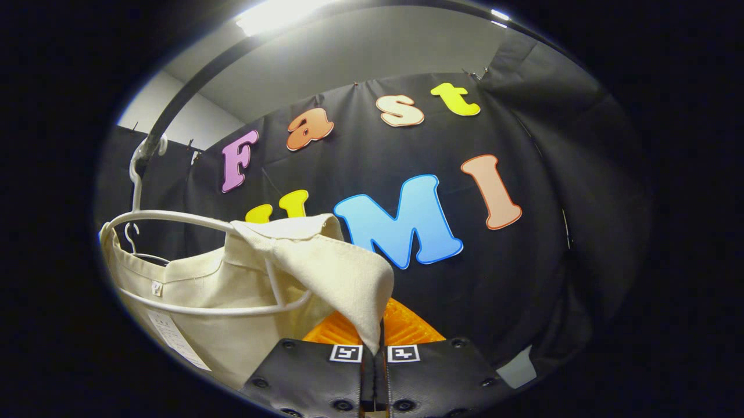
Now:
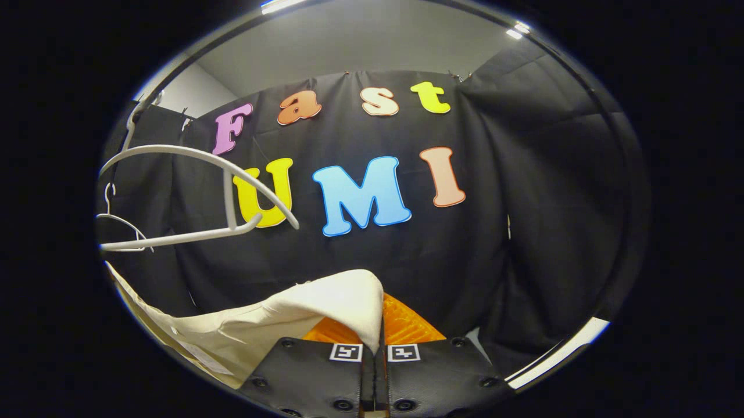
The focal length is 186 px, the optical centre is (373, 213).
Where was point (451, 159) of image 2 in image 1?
[498, 169]
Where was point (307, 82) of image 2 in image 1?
[314, 99]
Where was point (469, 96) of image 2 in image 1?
[494, 93]
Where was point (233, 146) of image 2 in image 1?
[242, 179]
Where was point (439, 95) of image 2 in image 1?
[464, 95]
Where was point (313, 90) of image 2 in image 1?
[322, 107]
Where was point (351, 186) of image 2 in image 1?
[384, 218]
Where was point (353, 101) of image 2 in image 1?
[370, 114]
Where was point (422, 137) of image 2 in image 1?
[458, 147]
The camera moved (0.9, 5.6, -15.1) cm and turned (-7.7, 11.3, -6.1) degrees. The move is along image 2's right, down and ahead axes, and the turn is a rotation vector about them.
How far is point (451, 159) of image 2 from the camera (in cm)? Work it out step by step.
Same point in image 1: (498, 169)
Lens distortion: too large to triangulate
Depth ≈ 77.6 cm
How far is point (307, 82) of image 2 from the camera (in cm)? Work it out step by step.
Same point in image 1: (314, 99)
Lens distortion: too large to triangulate
Depth ≈ 71.7 cm
